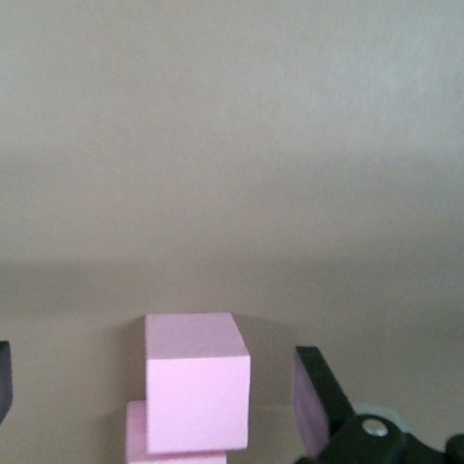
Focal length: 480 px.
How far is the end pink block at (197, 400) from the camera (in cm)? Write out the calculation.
Physical size ≈ 8.1 cm
Edges: (197, 313), (197, 452)
Size in pixels = 452 - 313 = 139 px
Depth = focal length × physical size / size in pixels = 480 × 8.1 / 139 = 28.0 cm
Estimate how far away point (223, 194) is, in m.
0.314
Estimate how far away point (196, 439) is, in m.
0.262
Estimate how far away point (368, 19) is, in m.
0.309
